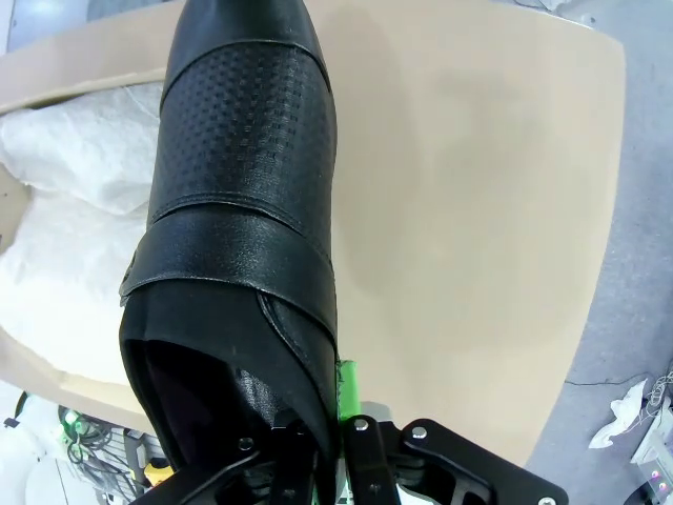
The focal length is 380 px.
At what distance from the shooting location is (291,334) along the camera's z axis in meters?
0.092

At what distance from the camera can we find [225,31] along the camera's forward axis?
0.353 ft

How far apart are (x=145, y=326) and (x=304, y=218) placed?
0.174ft

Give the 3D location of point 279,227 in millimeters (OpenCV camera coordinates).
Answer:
(-13, -10, 102)

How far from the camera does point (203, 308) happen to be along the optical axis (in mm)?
85

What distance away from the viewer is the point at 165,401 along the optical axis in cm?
10.5

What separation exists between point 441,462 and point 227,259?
7.3 centimetres

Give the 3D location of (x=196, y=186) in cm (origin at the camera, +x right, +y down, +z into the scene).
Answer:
(-3.6, -2.2, 10.1)

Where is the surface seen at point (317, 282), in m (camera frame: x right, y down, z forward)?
(-0.003, 0.005, 0.105)

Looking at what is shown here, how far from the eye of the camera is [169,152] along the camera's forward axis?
0.110 m

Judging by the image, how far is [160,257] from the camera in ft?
0.300

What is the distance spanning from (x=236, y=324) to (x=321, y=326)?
1.01 inches

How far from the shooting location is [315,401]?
9.2cm

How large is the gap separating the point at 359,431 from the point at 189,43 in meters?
0.136

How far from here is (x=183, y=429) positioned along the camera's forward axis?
0.108 metres

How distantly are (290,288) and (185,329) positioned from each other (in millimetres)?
28

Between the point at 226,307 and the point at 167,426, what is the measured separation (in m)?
0.053

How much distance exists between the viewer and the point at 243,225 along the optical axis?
0.316 feet

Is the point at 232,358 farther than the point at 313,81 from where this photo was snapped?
No
